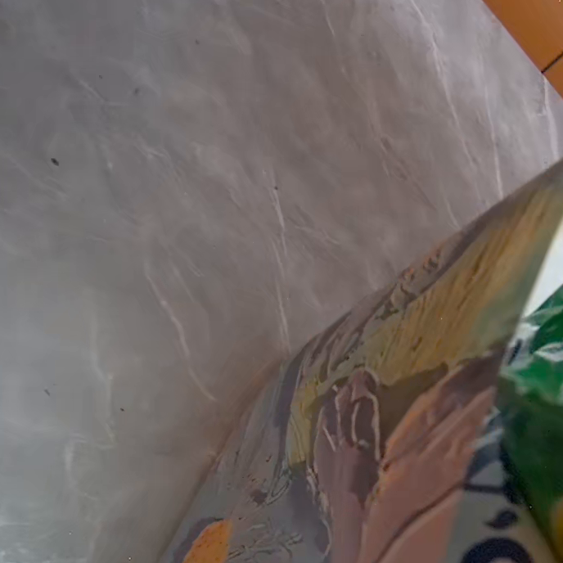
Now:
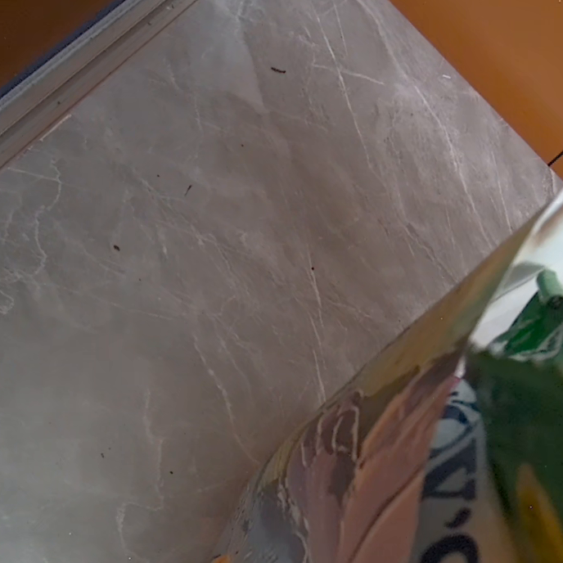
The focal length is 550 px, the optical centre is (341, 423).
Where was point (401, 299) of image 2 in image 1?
[372, 224]
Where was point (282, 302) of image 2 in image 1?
[242, 226]
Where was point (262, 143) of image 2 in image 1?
[220, 40]
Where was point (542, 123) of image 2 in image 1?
[538, 22]
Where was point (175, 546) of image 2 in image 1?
[127, 485]
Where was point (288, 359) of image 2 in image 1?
[248, 289]
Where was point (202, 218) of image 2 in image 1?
[151, 128]
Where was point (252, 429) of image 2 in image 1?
[208, 364]
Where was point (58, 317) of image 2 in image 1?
out of view
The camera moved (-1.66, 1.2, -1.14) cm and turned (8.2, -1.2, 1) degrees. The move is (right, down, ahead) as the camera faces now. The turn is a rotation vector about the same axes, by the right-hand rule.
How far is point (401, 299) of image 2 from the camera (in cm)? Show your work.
In image 1: (372, 224)
Lens distortion: small, but non-square pixels can throw off triangulation
Estimated depth ≈ 41.2 cm
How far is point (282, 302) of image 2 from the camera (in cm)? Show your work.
In image 1: (242, 226)
Lens distortion: small, but non-square pixels can throw off triangulation
Estimated depth ≈ 36.7 cm
